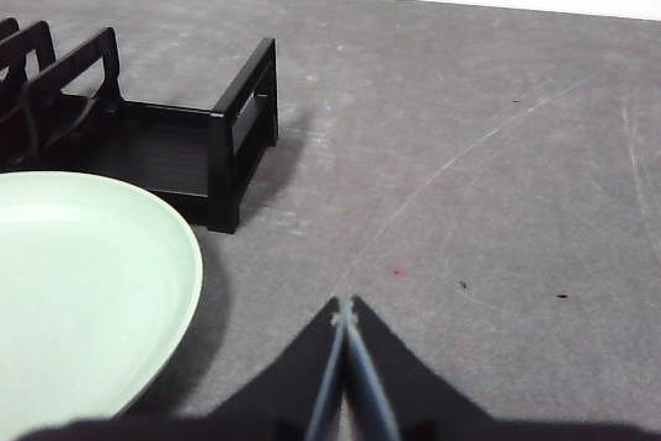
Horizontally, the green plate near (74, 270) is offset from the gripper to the left.
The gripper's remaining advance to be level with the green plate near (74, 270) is 152 mm.
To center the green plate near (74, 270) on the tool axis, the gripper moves 145 mm to the left and 69 mm down.
